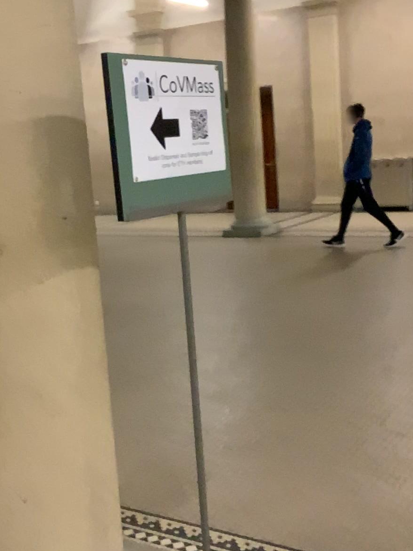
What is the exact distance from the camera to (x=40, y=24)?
1988 mm

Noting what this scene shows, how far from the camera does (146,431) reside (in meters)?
4.25

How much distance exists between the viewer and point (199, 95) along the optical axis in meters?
2.04

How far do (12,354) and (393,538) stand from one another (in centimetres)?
178

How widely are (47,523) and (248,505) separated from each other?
137 cm

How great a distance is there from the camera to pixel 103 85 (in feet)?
5.78

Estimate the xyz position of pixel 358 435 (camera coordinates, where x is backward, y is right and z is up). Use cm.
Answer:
(-400, 79, -83)

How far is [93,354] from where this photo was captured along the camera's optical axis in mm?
2227

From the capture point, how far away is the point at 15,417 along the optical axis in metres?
2.08

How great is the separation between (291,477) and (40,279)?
6.44 feet

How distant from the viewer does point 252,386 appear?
15.7 ft

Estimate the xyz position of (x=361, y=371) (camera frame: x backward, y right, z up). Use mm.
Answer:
(-4898, 997, -614)

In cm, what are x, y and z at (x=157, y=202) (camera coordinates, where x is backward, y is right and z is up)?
(-193, -13, 19)

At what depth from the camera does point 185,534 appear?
3.10m

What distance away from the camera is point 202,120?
80.8 inches
